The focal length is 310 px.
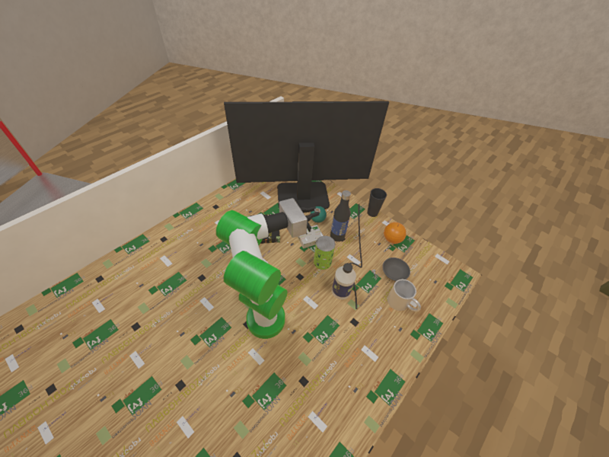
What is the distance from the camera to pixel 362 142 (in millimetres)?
1161

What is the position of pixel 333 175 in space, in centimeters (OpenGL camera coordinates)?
(12.1, 21.9, -127.5)

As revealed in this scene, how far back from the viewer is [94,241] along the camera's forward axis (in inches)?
41.46

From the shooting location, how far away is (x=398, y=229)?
1.16m

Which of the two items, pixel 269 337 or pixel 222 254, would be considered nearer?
pixel 269 337

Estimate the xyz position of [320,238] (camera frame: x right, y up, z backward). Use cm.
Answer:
(5.3, -3.5, -105.2)

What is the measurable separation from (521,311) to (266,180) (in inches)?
73.31

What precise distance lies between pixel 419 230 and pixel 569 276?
1.05 meters

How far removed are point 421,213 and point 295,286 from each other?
1764 millimetres

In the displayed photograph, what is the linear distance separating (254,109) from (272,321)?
68.1cm

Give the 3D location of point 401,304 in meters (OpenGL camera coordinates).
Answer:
(0.313, -0.244, -0.993)

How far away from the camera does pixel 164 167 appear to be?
109.5 cm

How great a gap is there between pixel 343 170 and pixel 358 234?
26.9 cm

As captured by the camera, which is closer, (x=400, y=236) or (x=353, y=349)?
(x=353, y=349)

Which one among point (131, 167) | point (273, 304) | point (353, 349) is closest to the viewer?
point (273, 304)

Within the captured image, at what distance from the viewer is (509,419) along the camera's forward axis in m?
1.58

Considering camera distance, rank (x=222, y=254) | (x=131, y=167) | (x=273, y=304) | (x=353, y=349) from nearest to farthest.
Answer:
1. (x=273, y=304)
2. (x=353, y=349)
3. (x=131, y=167)
4. (x=222, y=254)

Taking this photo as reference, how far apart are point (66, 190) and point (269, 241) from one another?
1.47 meters

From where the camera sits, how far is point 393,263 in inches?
44.79

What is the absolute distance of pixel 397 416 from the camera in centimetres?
157.0

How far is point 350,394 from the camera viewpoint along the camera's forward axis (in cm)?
85.9

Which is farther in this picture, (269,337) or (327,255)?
(327,255)

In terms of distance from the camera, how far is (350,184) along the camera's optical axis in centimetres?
268.3
